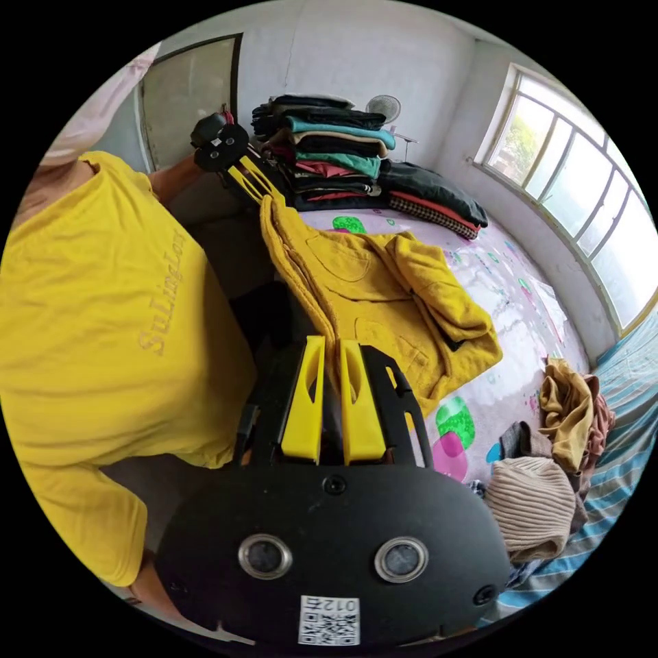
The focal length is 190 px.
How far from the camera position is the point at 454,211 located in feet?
2.350

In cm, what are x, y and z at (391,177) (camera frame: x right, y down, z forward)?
(28.4, -70.6, 66.7)

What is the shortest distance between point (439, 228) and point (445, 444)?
3.158 ft

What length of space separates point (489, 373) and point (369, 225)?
659 millimetres

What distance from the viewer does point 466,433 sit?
1.184ft

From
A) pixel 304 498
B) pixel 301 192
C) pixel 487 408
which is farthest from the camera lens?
pixel 301 192

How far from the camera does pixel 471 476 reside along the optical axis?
1.010ft

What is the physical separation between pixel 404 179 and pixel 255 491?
1.030 metres

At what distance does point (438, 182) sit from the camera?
65.4 centimetres

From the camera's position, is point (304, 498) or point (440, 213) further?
point (440, 213)

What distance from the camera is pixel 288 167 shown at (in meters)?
0.544

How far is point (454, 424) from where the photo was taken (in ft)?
1.207

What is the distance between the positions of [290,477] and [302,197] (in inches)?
33.23

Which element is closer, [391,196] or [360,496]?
[360,496]

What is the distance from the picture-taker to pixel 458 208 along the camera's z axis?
681mm

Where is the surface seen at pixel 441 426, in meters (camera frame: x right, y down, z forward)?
(0.256, 0.206, 0.361)

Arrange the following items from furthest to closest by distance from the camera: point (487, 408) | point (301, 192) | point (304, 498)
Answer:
point (301, 192), point (487, 408), point (304, 498)

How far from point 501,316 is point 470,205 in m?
0.575

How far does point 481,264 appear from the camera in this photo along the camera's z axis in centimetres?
73.5

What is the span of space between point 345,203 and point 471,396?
83.3cm

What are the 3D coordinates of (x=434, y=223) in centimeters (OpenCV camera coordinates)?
(54.9, -58.1, 81.2)

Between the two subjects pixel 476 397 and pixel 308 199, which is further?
pixel 308 199

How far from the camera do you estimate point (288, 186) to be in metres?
0.626
